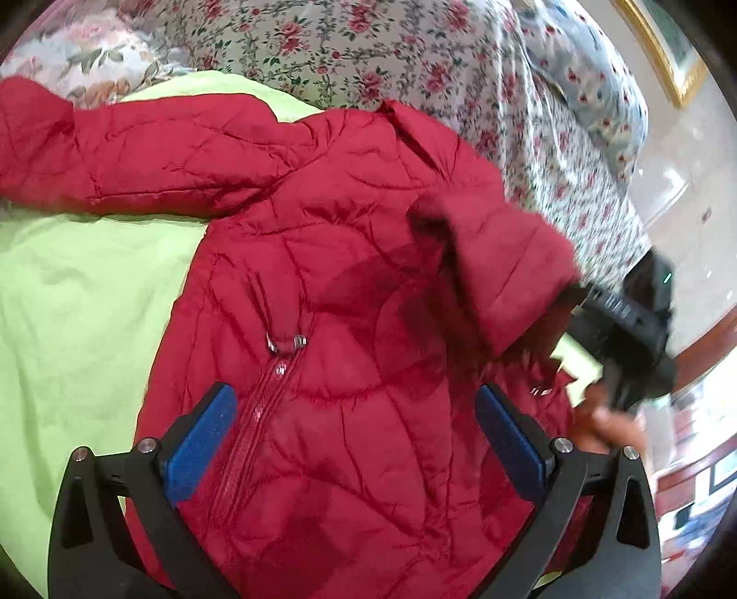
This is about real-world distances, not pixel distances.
| est. distance the spot at pixel x=420, y=385 to the spot at pixel x=330, y=85 | 0.409 m |
| the red quilted jacket @ x=349, y=286 distance from viewpoint | 0.232 m |
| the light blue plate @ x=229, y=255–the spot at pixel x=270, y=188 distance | not found |
